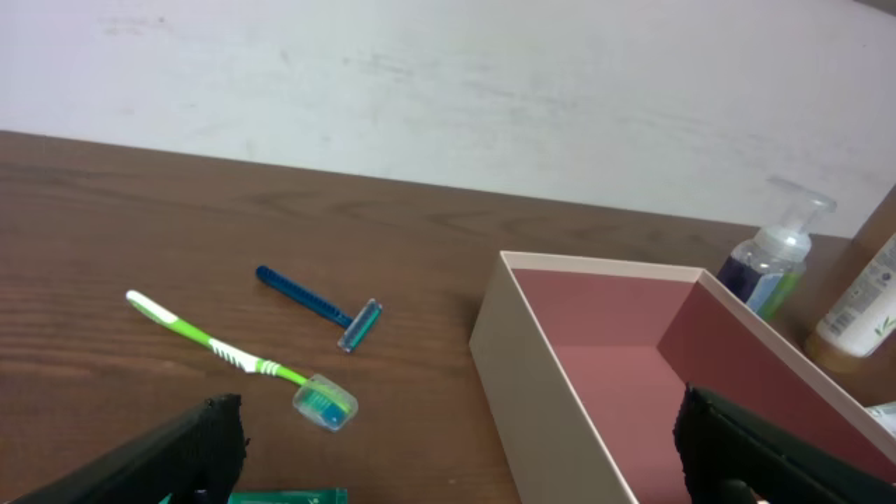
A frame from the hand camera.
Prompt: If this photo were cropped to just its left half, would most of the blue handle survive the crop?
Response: yes

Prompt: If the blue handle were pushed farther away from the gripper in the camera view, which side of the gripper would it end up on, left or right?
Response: left

